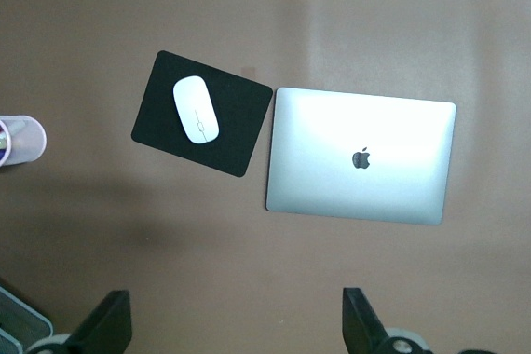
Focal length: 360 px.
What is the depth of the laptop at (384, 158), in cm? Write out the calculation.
Physical size ~ 30.1 cm
Edge pixels: (271, 148), (448, 164)
Apparent size = sqrt((448 - 271)**2 + (164 - 148)**2) = 178 px
Distance = focal length * physical size / apparent size = 360 * 30.1 / 178 = 60.9 cm
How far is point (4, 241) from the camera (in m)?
0.639
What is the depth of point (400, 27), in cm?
59.9
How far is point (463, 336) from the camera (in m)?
0.637
